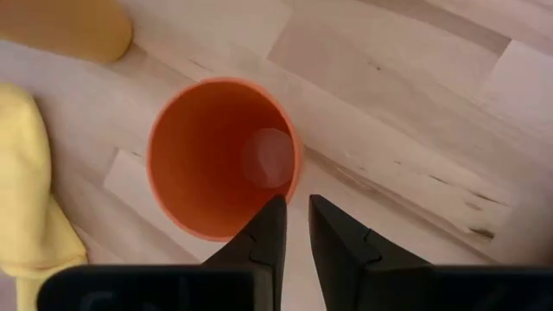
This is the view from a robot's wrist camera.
Counting only the direction the gripper points, the yellow cloth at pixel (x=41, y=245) is ahead of the jaw tips by 10.9 cm.
Getting the TCP in line with the yellow cloth takes 21.9 cm to the left and 10.6 cm down.
